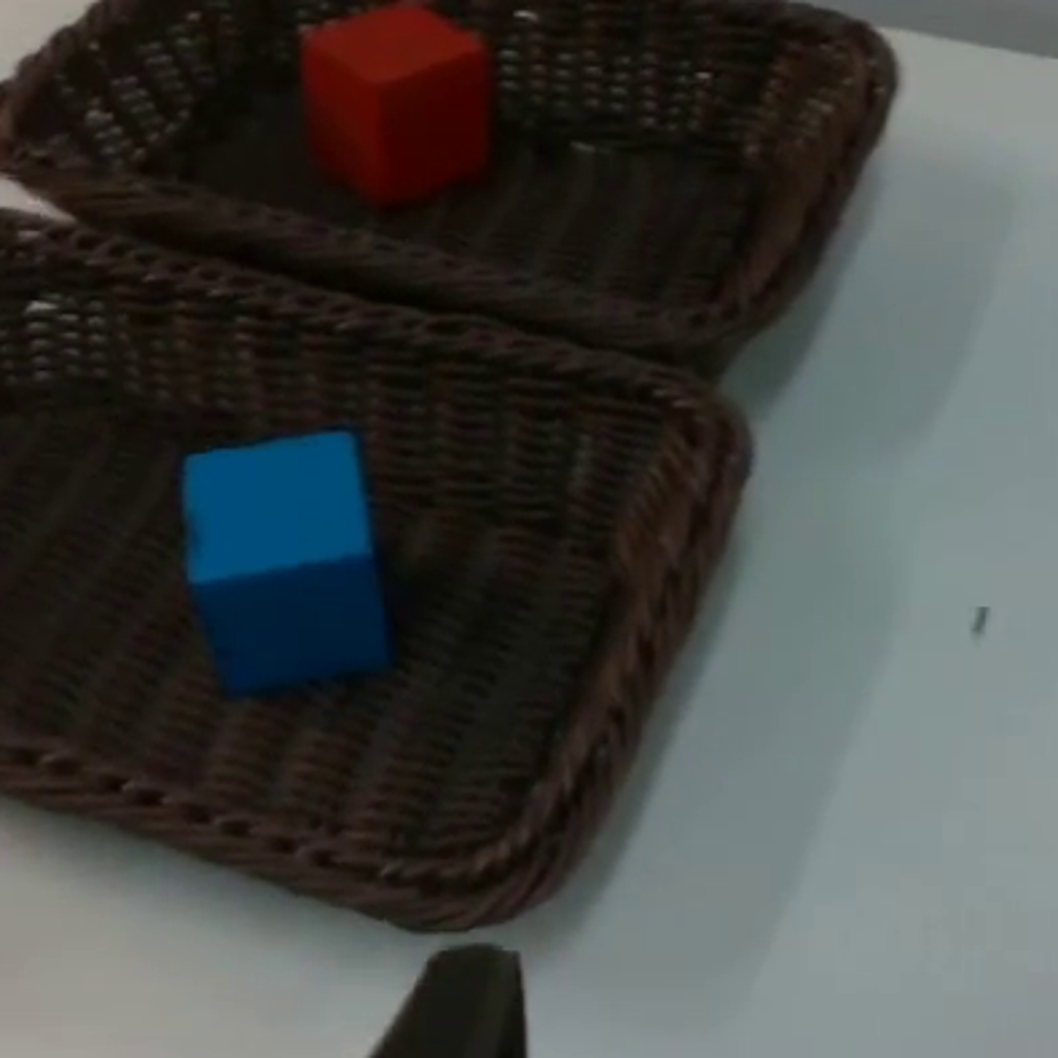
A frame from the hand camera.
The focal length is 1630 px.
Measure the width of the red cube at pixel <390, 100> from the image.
7.1 centimetres.
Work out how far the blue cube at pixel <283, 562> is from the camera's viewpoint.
44.0 centimetres.
